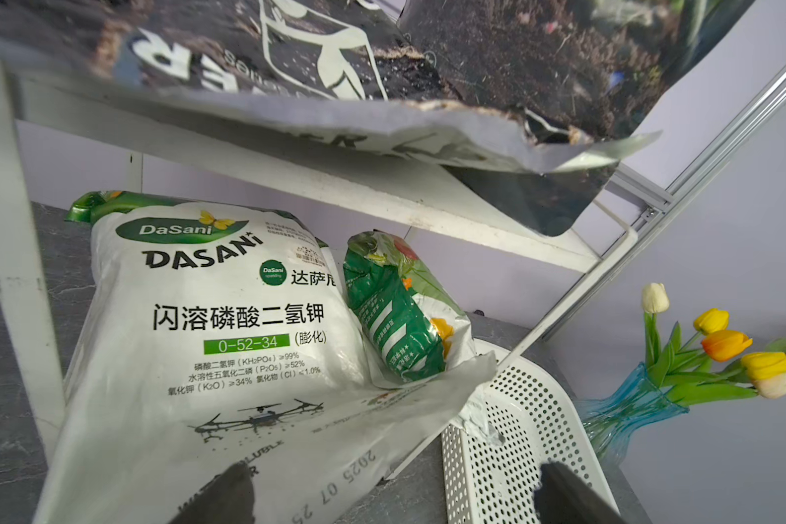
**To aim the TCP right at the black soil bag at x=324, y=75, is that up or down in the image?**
up

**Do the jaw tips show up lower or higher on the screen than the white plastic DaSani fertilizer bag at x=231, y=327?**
lower

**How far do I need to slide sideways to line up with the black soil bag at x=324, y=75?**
left 2.5 centimetres

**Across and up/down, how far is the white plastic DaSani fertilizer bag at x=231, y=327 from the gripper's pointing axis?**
left 10.1 centimetres; down 2.6 centimetres

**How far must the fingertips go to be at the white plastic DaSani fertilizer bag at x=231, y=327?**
15.7 centimetres

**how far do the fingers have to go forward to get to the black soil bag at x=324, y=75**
8.1 centimetres

